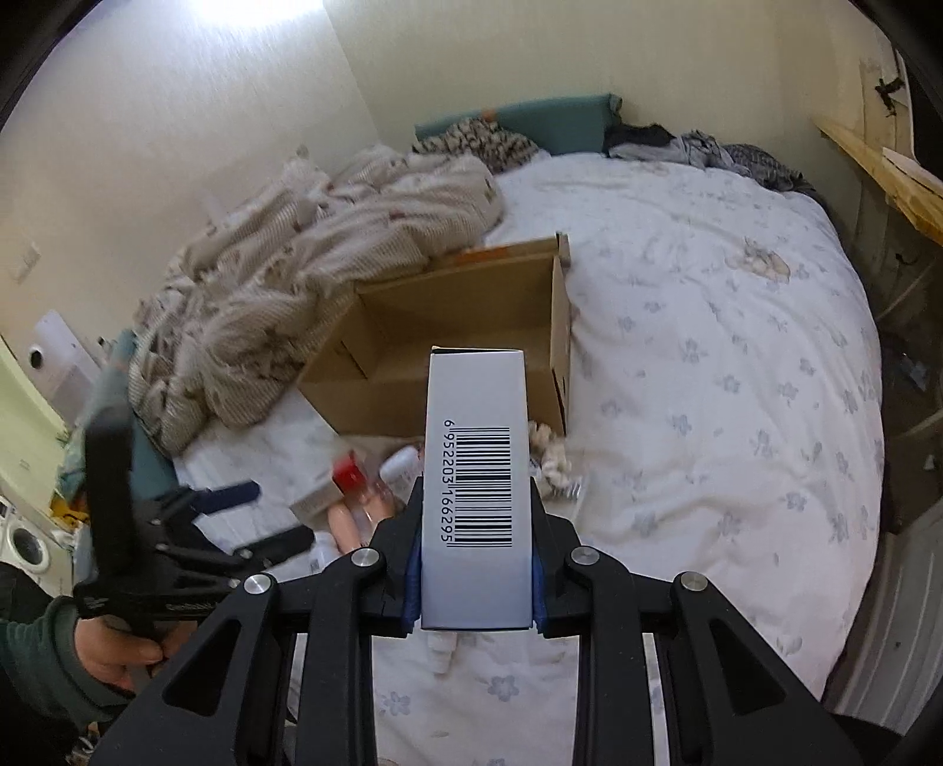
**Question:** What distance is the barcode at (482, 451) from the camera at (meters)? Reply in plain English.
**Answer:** The barcode at (482, 451) appears at a camera distance of 0.095 m.

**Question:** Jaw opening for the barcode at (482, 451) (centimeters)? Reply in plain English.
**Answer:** The width across the barcode at (482, 451) works out to 1.5 cm.

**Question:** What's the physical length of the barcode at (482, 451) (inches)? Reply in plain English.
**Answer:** The longest measurement of the barcode at (482, 451) is around 1.2 in.

